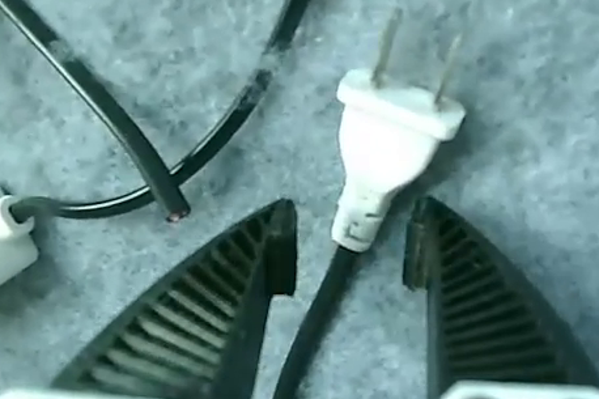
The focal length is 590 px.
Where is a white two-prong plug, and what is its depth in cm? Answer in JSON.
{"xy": [396, 122], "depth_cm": 11.3}
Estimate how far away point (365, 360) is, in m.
0.14
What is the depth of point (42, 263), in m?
0.17
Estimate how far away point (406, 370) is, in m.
0.14
